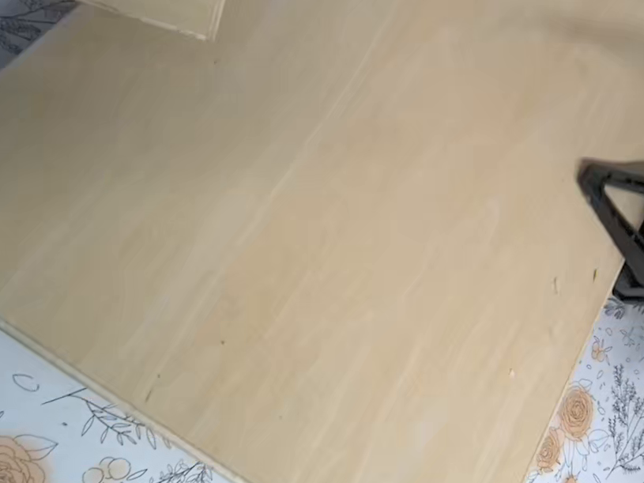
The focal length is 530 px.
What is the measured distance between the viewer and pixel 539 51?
1.013ft

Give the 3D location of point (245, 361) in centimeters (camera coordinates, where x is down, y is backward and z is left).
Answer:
(4.7, -23.2, 2.9)

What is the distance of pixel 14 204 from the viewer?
0.727ft

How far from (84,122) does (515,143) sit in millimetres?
210

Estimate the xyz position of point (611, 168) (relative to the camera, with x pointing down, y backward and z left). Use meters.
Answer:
(-0.043, -0.306, -0.181)

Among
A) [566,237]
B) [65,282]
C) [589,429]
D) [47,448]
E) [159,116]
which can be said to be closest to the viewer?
[65,282]

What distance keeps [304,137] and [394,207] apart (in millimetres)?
53

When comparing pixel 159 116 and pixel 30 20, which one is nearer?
pixel 159 116

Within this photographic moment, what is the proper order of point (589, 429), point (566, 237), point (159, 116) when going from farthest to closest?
point (589, 429) → point (566, 237) → point (159, 116)

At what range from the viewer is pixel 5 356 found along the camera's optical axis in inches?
10.45

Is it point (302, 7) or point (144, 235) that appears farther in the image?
point (302, 7)

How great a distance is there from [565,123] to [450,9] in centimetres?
9.4

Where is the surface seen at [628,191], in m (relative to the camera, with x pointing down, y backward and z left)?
(-0.031, -0.313, -0.198)

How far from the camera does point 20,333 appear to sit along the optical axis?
21.4 centimetres

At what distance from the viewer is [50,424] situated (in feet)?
0.879

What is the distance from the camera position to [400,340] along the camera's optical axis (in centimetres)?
25.3

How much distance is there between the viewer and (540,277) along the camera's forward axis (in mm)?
284

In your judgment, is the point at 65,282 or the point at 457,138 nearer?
the point at 65,282

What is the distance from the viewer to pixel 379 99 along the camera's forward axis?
272mm

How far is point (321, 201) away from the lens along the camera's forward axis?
253mm

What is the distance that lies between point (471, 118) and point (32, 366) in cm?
24.0

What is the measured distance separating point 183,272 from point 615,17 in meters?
0.314

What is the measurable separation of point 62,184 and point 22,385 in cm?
9.5
